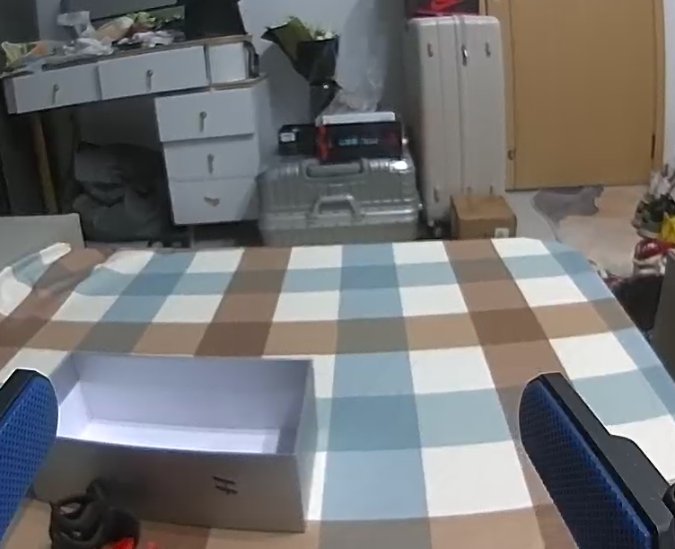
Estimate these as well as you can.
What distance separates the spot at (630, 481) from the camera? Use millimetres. Somewhere near 77 millimetres.
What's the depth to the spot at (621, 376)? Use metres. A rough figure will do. Its depth is about 0.40 metres.
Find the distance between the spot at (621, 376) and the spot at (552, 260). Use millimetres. It's about 241 millimetres.
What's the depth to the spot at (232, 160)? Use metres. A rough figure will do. 1.82 metres from the camera.
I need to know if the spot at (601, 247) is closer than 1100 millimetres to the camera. no
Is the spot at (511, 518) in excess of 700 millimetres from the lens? no
